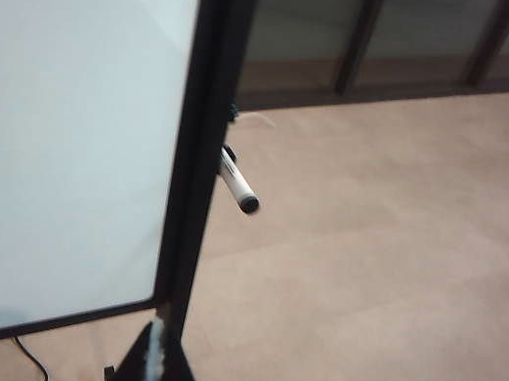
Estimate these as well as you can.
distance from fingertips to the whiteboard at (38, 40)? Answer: 0.225 m
